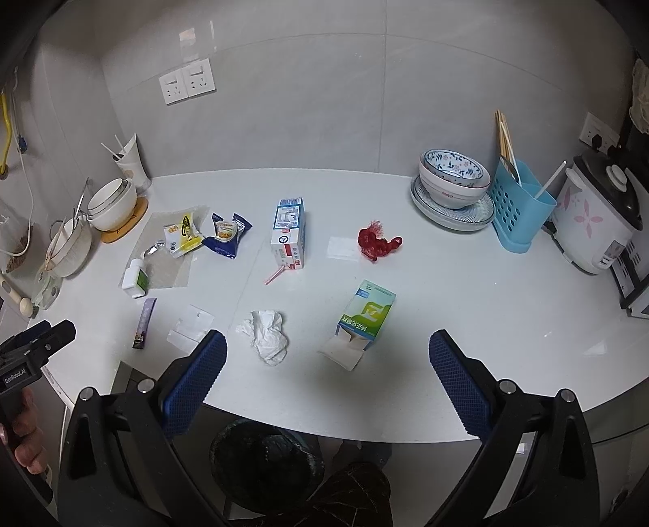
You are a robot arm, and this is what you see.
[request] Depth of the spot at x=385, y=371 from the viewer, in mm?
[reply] Somewhere near 300 millimeters.
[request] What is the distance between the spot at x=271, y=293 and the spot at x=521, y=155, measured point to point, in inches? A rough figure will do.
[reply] They're about 25 inches apart.
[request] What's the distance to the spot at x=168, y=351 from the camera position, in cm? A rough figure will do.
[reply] Approximately 32 centimeters.
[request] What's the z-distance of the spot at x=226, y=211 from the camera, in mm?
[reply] Roughly 513 millimeters.
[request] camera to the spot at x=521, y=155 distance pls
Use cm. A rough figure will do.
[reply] 43 centimeters or so.
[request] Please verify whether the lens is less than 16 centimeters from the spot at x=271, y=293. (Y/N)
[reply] N
